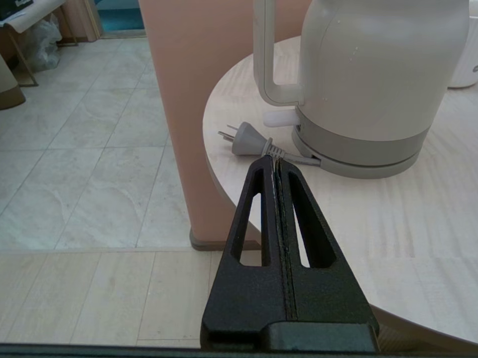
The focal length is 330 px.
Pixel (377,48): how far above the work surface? 5.0 inches
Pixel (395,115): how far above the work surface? 2.8 inches
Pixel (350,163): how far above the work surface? 0.6 inches
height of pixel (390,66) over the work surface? 4.5 inches
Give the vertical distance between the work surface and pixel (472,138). 0.0 inches
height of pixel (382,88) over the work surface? 3.8 inches
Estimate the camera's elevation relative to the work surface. 9.1 inches
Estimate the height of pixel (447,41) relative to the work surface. 5.2 inches
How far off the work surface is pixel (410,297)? 0.0 inches
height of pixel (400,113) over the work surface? 2.9 inches
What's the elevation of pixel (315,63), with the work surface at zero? 4.2 inches
